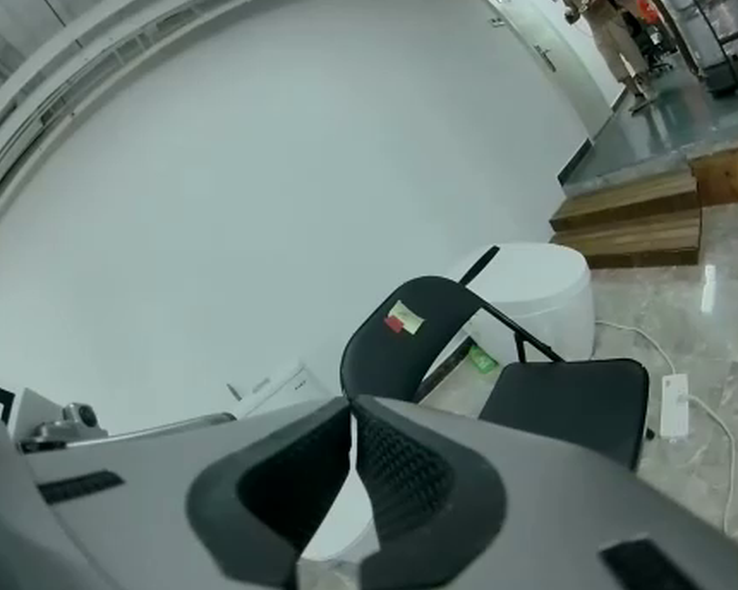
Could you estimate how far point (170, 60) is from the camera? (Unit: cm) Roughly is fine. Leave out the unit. 93
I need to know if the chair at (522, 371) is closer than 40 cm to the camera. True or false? False
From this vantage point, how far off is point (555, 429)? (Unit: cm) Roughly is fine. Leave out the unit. 49
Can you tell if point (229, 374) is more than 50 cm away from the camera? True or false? True
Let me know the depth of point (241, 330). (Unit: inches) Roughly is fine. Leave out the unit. 46
